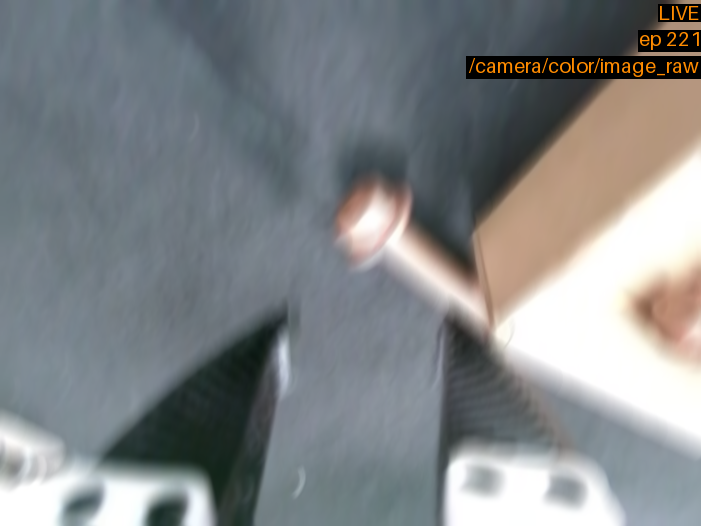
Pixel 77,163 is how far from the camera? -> About 13.1 centimeters.
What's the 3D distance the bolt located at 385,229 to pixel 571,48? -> About 5.3 centimeters.
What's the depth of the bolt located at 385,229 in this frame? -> About 11.8 centimeters.
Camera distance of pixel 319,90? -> About 11.1 centimeters.
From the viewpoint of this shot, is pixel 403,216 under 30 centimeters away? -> Yes.
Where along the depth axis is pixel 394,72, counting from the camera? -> About 10.6 centimeters.
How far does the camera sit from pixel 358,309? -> About 14.3 centimeters.
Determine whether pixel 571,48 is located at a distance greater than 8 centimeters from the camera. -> Yes.
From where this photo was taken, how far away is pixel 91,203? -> About 13.7 centimeters.
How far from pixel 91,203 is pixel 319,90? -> About 7.2 centimeters.
